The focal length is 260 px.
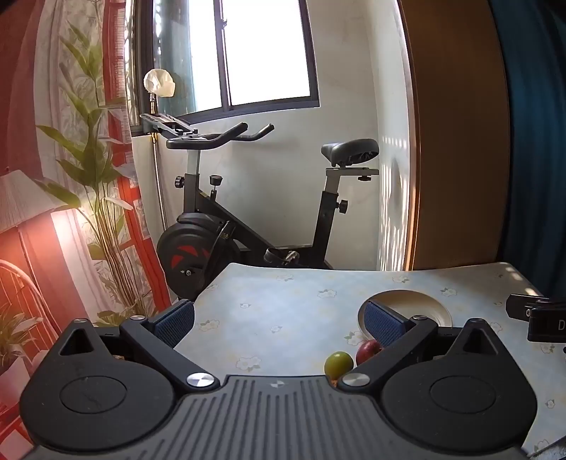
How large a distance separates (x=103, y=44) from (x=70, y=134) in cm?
34.6

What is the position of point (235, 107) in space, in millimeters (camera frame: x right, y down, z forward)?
(-236, -726, 1309)

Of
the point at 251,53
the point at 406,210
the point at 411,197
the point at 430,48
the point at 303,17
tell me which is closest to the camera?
the point at 430,48

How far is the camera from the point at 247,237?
110.9 centimetres

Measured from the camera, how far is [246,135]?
1.22 m

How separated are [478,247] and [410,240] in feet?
0.76

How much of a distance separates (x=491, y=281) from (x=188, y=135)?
1.16 metres

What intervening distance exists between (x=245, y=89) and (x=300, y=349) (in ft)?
4.34

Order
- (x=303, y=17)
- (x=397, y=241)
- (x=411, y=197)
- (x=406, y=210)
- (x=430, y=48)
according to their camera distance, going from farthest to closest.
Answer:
1. (x=303, y=17)
2. (x=397, y=241)
3. (x=406, y=210)
4. (x=411, y=197)
5. (x=430, y=48)

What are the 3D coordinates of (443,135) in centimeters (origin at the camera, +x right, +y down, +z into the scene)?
(41.4, -26.0, 53.2)

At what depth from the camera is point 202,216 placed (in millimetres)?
1103

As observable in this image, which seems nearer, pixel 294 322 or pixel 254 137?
pixel 294 322

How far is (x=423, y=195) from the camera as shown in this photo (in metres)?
0.61

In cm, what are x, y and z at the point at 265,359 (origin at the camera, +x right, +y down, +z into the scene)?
(-2.3, 21.5, 44.0)

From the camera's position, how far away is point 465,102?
1.569ft

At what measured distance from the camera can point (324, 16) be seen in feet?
2.99

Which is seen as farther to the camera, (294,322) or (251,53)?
(251,53)

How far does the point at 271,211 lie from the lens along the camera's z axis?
1350 millimetres

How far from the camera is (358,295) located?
588 mm

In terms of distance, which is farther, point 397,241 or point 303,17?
point 303,17

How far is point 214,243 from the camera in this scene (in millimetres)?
1127

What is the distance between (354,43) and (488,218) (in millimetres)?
953

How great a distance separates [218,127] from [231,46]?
1.674ft
